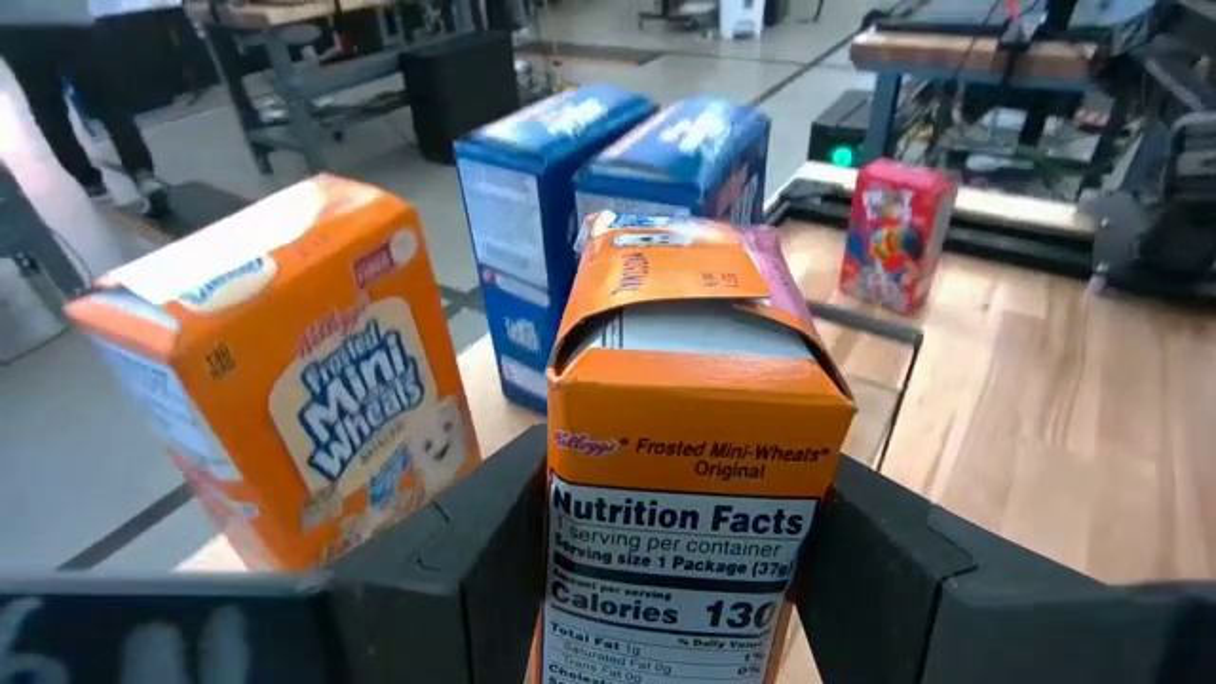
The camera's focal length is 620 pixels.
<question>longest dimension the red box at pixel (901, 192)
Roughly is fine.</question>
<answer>I make the red box at pixel (901, 192) about 0.13 m.</answer>
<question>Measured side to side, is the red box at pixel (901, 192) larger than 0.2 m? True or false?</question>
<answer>false</answer>
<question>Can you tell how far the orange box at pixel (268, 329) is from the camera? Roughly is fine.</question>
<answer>Looks like 0.14 m.</answer>
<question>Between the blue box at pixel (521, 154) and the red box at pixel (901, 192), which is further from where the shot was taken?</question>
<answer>the red box</answer>
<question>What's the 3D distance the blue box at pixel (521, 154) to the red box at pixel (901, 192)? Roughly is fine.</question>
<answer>roughly 0.44 m</answer>
